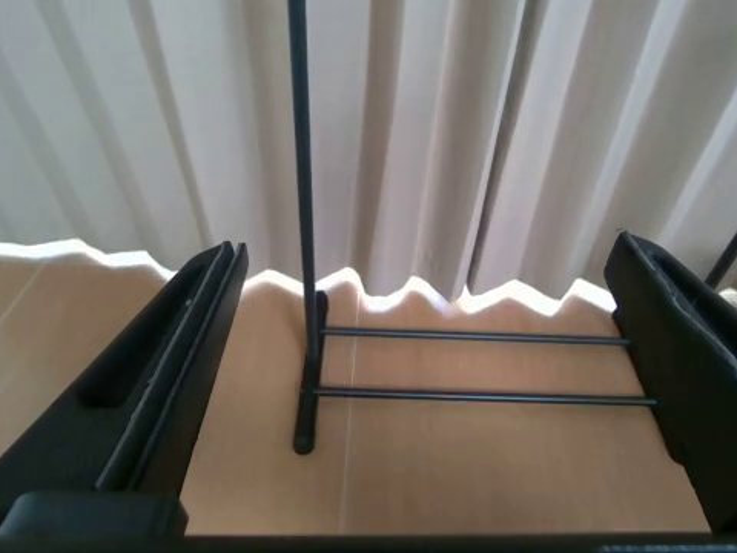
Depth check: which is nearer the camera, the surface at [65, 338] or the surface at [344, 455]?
The surface at [344, 455] sits closer.

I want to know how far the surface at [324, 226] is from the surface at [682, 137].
Somewhere around 769 millimeters.

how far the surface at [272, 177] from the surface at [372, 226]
Best guess: 241 millimeters.

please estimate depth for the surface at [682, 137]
Depth: 967 millimeters.

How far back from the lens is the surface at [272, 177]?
The camera is 1103 millimeters from the surface at [272, 177].

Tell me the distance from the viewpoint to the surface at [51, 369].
Looks like 1111 millimeters.

